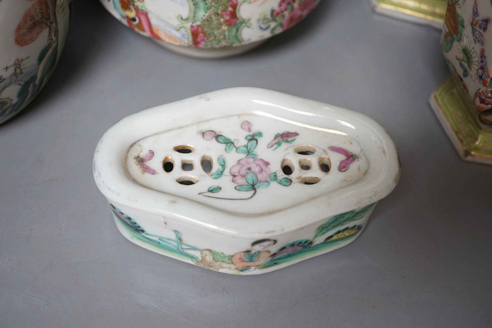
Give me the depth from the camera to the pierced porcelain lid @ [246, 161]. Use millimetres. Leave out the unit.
338
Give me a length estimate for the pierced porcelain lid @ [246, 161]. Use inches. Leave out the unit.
5.0
